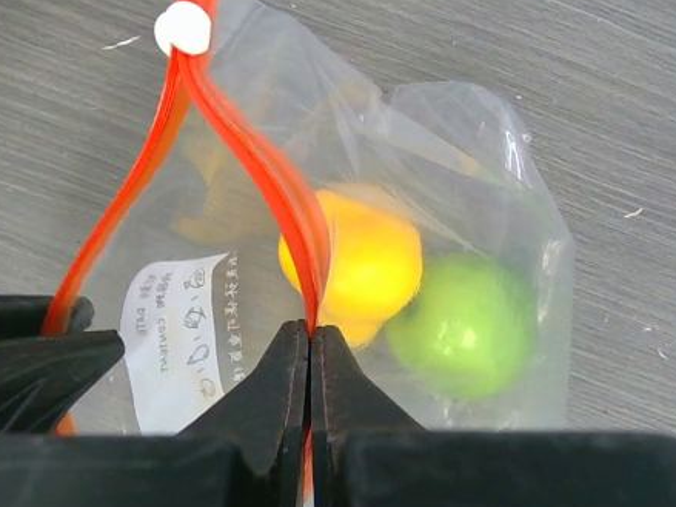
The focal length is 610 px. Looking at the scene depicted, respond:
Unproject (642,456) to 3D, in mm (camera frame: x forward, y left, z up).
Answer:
(34, -17, -12)

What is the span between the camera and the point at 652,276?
15.04 inches

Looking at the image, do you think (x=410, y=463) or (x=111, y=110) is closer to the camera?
(x=410, y=463)

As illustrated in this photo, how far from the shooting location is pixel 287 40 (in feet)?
1.266

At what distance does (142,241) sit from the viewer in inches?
14.87

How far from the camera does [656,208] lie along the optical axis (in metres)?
0.384

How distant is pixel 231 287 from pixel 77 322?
0.500ft

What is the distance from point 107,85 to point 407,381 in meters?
0.265

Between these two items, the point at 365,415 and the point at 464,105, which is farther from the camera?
the point at 464,105

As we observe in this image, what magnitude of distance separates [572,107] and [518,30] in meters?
0.060

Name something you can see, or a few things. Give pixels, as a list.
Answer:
- white slider [184,30]
- white label [180,335]

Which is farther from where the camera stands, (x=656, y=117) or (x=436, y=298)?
(x=656, y=117)

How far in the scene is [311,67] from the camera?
0.384 m

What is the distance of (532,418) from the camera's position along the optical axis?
0.376 m

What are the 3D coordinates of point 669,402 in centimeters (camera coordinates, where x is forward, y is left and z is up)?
(37.8, -20.6, -9.3)

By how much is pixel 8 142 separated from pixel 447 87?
0.283 meters

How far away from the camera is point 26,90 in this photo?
38.3 cm

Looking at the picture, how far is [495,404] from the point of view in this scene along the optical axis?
0.372m
